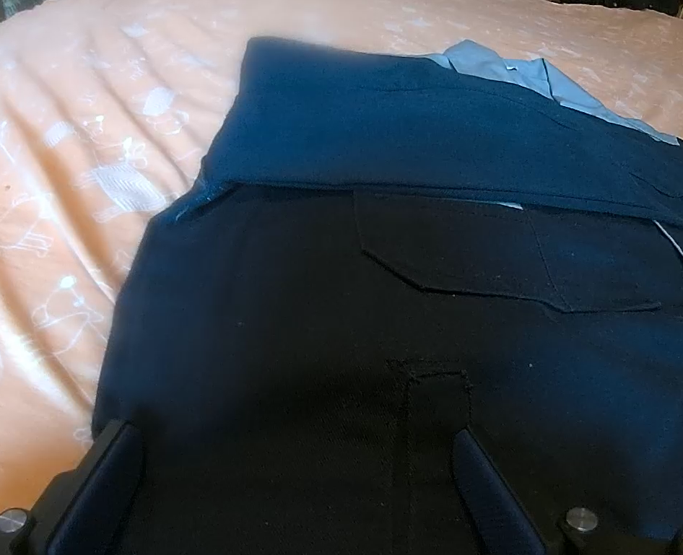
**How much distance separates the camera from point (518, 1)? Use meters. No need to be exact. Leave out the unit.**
1.00

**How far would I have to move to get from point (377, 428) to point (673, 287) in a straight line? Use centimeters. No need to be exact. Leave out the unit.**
18

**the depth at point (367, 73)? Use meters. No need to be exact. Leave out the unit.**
0.32

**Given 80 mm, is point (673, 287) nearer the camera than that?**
no

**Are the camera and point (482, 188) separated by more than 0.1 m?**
yes

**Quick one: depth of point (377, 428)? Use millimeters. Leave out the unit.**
125

